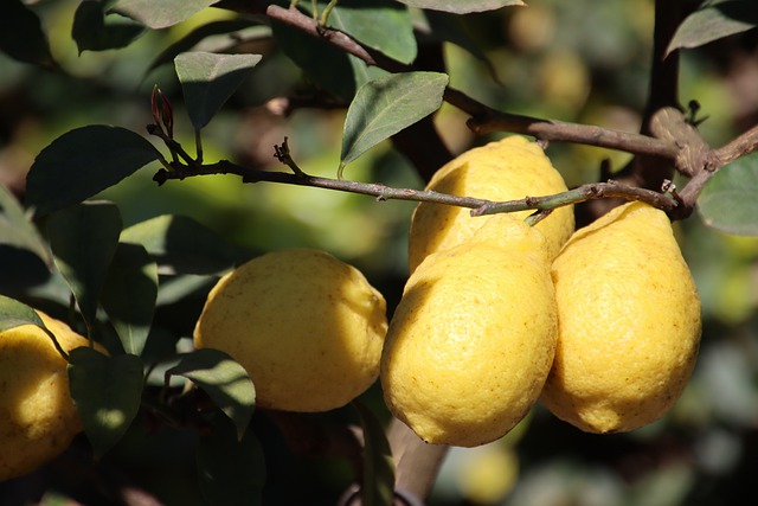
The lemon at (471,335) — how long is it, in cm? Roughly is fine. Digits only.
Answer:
9
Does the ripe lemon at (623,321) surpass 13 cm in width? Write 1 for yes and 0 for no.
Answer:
0
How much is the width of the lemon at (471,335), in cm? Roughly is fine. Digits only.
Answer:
6
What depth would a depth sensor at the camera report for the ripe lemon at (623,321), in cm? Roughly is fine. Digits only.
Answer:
58
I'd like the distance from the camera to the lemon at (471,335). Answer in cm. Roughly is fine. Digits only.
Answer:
57
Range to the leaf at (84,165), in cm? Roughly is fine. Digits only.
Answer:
60
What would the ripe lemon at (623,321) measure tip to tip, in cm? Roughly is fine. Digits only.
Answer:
9
